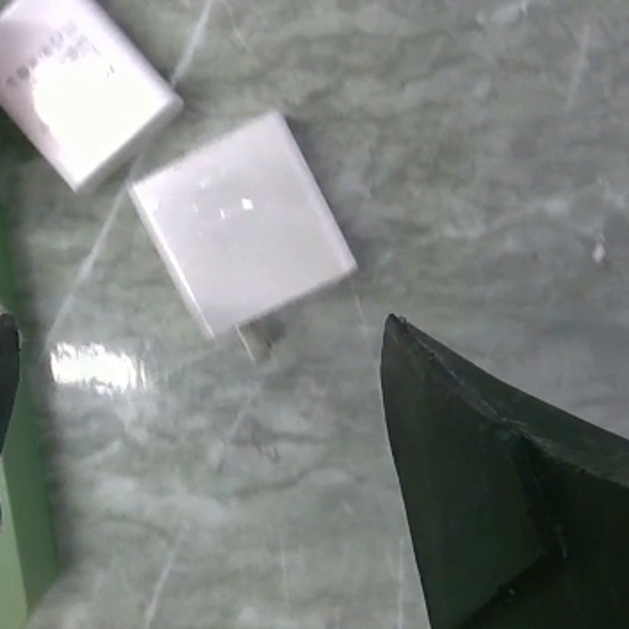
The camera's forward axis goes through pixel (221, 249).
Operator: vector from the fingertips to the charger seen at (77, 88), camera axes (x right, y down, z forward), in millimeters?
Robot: (-40, -69, 72)
